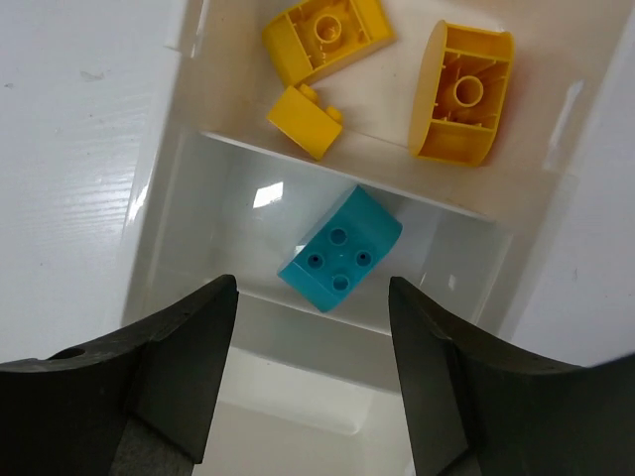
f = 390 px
sensor-to-spot at (x=296, y=286) distance ... 7.7 in.
the spot at (x=390, y=371) distance to camera ... 7.5 in.
Euclidean the spot at (x=77, y=59)–the spot at (x=159, y=187) ... 5.2 in.
the spot at (x=206, y=323) range from camera ... 4.4 in.
